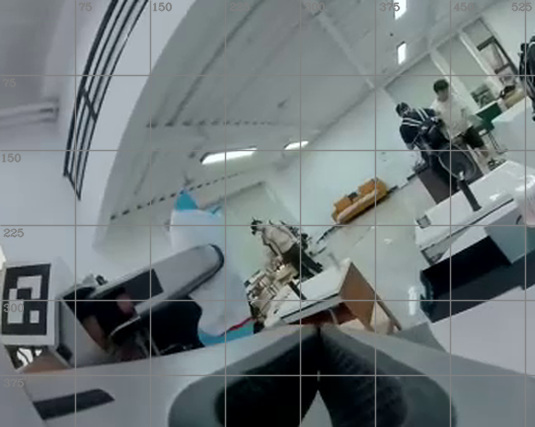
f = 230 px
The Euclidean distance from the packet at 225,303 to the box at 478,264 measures 0.56 meters.
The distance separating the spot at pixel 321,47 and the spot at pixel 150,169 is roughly 3.05 meters.
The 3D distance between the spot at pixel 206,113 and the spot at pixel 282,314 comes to 2.61 meters.
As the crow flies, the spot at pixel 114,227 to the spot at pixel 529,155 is 6.69 meters.
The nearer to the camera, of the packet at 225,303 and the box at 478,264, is the packet.
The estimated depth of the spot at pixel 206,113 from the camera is 3.02 meters.
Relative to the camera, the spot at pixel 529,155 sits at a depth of 2.05 meters.
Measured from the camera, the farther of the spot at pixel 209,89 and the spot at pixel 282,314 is the spot at pixel 209,89.
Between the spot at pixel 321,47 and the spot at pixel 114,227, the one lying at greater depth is the spot at pixel 114,227.
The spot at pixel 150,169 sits 3.37 meters from the camera.
